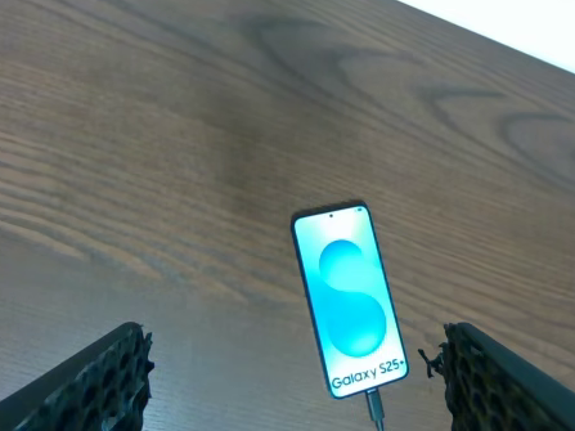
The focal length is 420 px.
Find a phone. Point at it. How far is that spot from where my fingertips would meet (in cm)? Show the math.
Where the fingertips would meet: pixel (289, 348), depth: about 9.5 cm
Phone: pixel (359, 339), depth: about 35.9 cm
Ahead = object depth - fingertip depth = 35.9 - 9.5 = 26.4 cm
Right of the fingertips: about 5.8 cm
Down from the fingertips: about 8.6 cm
Total distance = sqrt(ahead^2 + right^2 + down^2) = sqrt(26.4^2 + 5.8^2 + 8.6^2) = 28.4 cm
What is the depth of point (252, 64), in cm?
40.1
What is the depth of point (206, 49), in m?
0.393
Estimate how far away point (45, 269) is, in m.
0.323
